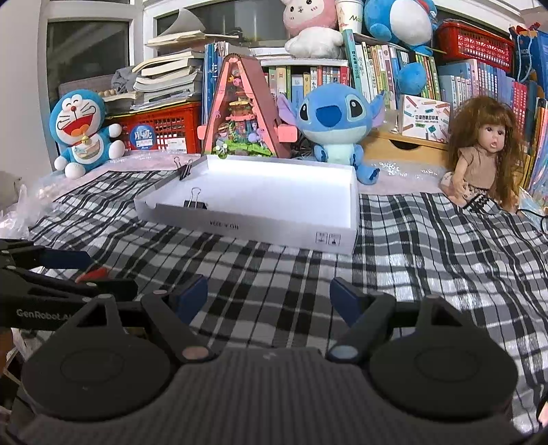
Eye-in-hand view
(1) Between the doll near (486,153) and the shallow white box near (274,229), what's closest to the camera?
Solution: The shallow white box sits closer.
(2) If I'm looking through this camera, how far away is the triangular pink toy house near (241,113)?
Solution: Around 48.7 cm.
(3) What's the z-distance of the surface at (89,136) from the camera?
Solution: Close to 54.5 cm.
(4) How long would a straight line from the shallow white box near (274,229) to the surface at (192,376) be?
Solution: About 23.8 cm apart.
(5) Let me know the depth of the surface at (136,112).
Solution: That's 58.9 cm.
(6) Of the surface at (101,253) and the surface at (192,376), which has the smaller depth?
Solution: the surface at (192,376)
